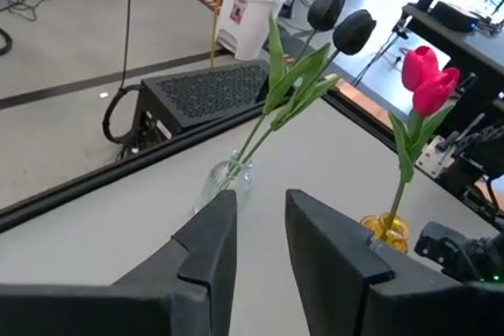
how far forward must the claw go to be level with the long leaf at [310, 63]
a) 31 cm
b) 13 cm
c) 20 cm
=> a)
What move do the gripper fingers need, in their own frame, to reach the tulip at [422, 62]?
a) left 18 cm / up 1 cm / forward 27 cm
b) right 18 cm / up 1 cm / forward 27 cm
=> b)
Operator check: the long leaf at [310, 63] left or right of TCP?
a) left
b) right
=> b)
